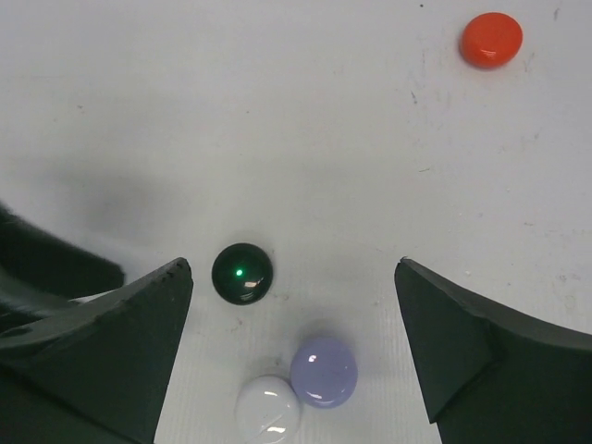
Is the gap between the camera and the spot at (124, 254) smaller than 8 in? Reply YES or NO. NO.
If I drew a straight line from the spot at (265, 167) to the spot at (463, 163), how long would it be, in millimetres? It's about 168 mm.
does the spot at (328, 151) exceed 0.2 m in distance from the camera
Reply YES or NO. YES.
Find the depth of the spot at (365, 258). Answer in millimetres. About 291 mm.
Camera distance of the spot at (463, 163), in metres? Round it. Approximately 0.30 m.
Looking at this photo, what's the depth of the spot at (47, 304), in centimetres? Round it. I'd estimate 17 cm.
